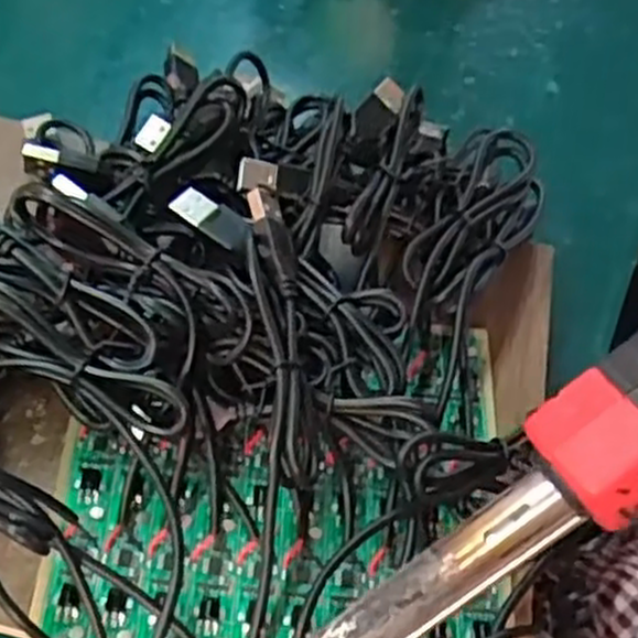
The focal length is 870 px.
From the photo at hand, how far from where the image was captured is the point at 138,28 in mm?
456

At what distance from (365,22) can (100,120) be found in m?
0.163

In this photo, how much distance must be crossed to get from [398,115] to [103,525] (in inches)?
7.09

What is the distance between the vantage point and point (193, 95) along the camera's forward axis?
36.9 centimetres

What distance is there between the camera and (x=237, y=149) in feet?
1.059

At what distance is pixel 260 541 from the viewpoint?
0.855 ft

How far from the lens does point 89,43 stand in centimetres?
44.1

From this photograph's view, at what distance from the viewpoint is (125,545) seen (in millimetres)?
256

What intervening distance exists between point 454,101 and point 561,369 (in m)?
0.155

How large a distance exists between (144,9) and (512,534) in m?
0.361

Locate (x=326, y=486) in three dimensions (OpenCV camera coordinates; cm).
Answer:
(0.2, 5.4, 27.7)

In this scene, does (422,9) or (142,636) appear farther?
(422,9)

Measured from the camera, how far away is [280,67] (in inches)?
18.61

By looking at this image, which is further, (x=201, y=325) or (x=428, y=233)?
(x=428, y=233)

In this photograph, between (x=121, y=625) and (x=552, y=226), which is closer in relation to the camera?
(x=121, y=625)

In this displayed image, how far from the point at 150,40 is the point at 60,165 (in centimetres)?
17.1

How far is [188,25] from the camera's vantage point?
0.466m

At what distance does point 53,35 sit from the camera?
1.441 feet

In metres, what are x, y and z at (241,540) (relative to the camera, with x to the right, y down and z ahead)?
(-0.024, 0.068, 0.262)

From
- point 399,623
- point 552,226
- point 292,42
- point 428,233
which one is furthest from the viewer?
point 292,42

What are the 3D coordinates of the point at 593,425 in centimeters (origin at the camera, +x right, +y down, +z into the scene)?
(6.0, 2.4, 19.7)

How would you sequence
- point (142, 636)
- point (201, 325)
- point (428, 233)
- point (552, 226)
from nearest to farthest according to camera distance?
point (142, 636) < point (201, 325) < point (428, 233) < point (552, 226)

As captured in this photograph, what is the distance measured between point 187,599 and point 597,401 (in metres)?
0.129
